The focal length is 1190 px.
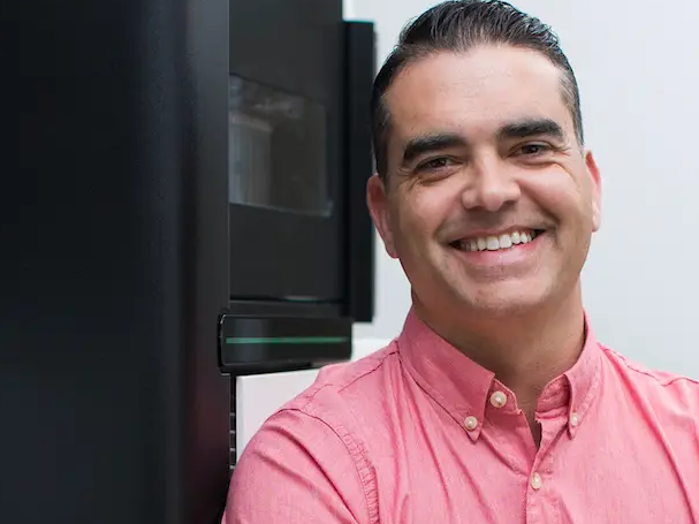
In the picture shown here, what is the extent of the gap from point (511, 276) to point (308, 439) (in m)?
0.24

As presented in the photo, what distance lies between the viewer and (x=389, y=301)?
8.68 feet

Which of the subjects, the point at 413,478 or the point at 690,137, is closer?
the point at 413,478

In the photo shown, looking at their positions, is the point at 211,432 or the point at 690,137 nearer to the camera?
the point at 211,432

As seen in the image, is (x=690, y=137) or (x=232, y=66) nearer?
(x=232, y=66)

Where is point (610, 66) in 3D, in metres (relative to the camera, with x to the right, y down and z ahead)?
(0.56, -0.42, 2.55)

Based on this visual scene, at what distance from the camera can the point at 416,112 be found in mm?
1150

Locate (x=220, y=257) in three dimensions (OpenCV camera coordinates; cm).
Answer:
(-13, 0, 116)

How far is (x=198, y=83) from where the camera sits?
1.13m

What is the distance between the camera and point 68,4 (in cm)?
112

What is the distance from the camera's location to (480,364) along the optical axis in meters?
1.16

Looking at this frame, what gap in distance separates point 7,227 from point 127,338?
16 centimetres

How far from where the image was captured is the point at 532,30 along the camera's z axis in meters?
1.18

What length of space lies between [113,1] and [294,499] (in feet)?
1.59

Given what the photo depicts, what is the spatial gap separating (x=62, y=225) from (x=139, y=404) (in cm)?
18

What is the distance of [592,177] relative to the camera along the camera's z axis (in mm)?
1235

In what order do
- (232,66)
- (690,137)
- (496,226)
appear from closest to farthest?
(496,226), (232,66), (690,137)

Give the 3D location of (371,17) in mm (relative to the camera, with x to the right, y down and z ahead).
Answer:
(50, -555, 2705)

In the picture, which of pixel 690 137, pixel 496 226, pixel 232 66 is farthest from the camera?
pixel 690 137

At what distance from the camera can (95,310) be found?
1104mm

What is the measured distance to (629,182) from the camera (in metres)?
2.53

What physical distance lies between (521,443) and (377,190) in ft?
0.98

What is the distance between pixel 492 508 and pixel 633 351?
1509mm
